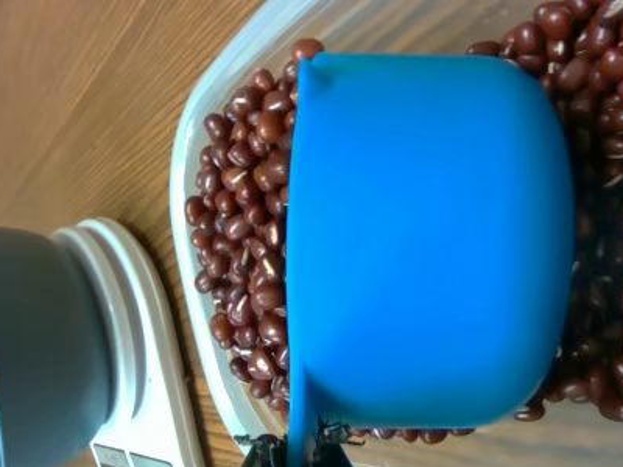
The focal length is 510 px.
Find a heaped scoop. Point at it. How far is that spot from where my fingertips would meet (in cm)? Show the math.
Where the fingertips would meet: pixel (309, 463), depth ≈ 9.5 cm
Heaped scoop: pixel (430, 220), depth ≈ 8.1 cm
Forward = object depth - fingertip depth = 8.1 - 9.5 = -1.4 cm
Right of the fingertips ≈ 1.9 cm
Down from the fingertips ≈ -4.4 cm
Straight-line distance = √(forward² + right² + down²) = √((-1.4)² + 1.9² + (-4.4)²) = 5.0 cm
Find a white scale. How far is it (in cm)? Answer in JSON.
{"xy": [147, 449], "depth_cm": 32.1}
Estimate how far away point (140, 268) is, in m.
0.30
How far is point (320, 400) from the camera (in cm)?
8.6
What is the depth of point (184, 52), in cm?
26.3
